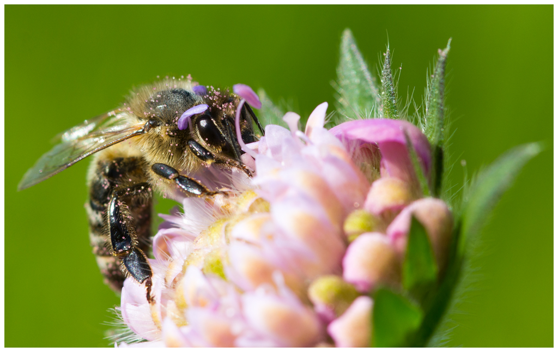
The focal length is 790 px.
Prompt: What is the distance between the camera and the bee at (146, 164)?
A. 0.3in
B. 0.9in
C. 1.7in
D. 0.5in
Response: C

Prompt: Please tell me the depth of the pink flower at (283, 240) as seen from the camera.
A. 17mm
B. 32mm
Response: B

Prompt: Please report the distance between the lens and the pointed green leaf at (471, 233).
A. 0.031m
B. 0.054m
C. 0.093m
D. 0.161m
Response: A

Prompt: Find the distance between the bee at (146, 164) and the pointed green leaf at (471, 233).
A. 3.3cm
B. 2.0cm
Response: B

